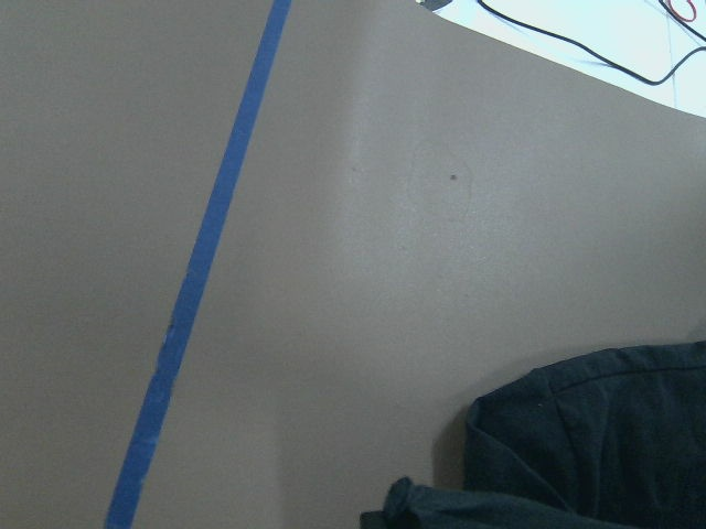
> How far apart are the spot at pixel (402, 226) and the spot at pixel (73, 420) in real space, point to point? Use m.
Approx. 0.178m
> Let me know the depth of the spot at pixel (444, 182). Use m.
Approx. 0.295m
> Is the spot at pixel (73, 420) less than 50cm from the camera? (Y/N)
Y
